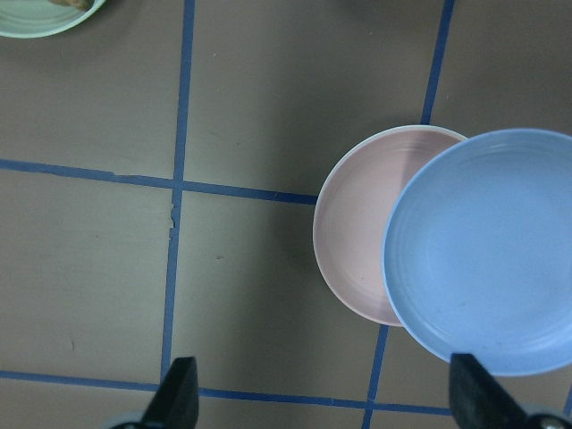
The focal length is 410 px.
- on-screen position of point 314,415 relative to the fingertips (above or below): below
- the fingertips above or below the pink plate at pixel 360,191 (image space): below
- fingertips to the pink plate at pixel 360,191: 28.4 cm
